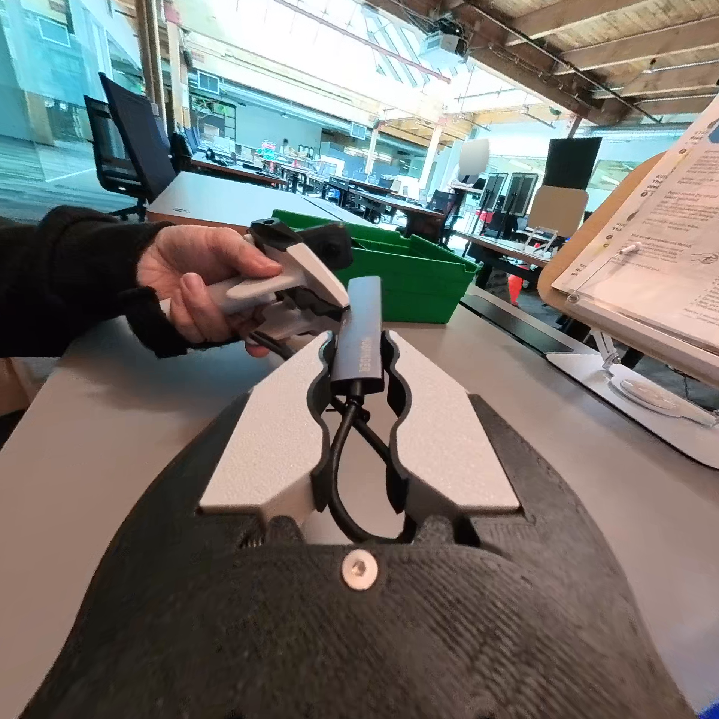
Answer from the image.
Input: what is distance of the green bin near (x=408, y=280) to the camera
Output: 42.4cm
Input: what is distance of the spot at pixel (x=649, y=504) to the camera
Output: 25.0cm
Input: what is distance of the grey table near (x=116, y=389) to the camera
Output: 22.9cm
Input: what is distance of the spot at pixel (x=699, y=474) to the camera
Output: 30.1cm
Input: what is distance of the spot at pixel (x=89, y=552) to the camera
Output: 14.1cm
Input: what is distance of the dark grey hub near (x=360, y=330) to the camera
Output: 13.8cm
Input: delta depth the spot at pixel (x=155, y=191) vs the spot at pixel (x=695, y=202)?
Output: 70.4cm
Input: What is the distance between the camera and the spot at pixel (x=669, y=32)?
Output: 399.3cm
